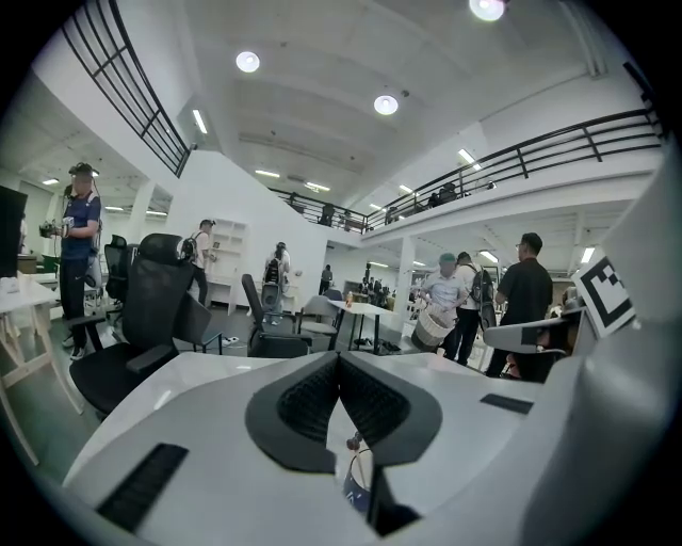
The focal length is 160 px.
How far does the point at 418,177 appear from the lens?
4424 mm

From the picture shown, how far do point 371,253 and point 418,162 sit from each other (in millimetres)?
3351

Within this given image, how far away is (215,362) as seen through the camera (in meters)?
0.386

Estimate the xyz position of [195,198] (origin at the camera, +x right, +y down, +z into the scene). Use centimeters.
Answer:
(-291.2, -155.5, 245.4)

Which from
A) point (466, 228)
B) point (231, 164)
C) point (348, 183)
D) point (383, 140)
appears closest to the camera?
point (466, 228)

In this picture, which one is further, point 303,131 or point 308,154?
point 308,154

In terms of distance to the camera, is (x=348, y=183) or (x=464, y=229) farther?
(x=348, y=183)

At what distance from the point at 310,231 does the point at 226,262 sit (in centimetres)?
185.1

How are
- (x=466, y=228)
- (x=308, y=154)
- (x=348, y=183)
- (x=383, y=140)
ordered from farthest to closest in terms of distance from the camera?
(x=348, y=183), (x=308, y=154), (x=383, y=140), (x=466, y=228)

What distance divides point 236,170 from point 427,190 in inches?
179.39

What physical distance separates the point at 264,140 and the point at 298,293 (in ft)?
17.777

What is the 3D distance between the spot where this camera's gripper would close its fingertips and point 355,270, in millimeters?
5587

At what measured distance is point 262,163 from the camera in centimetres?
545.1

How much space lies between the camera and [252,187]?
2.881m

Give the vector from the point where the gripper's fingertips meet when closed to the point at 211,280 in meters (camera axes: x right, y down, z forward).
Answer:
(-2.335, 0.059, 2.397)

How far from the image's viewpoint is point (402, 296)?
3.323 metres

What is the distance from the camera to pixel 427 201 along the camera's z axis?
3.403m

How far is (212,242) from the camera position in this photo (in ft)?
8.683

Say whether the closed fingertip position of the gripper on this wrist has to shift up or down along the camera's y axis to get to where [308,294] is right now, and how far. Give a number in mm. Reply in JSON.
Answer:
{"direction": "down", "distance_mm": 379}

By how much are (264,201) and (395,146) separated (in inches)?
155.85

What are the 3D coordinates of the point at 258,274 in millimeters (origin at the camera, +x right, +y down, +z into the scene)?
(-1594, -5, 3015)

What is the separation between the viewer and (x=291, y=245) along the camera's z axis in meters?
3.254

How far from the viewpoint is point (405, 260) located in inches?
130.19

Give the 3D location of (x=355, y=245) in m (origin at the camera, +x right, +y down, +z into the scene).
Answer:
(0.548, -0.935, 5.085)

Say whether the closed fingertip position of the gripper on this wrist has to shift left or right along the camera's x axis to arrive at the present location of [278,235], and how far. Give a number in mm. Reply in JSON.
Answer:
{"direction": "left", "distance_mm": 1234}

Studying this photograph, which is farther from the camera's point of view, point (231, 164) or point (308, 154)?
point (308, 154)

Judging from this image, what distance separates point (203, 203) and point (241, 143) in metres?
3.888
